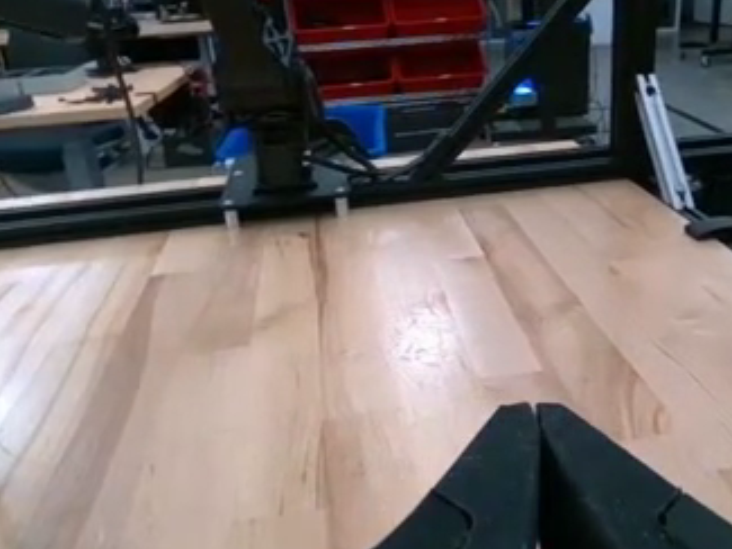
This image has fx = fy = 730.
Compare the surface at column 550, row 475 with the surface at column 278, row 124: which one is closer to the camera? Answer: the surface at column 550, row 475
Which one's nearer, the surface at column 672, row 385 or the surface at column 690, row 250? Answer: the surface at column 672, row 385
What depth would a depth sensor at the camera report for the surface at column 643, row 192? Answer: 71.1 centimeters
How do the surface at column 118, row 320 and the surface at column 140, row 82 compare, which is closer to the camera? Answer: the surface at column 118, row 320
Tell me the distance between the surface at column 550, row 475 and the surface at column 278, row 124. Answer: 67.3 centimeters
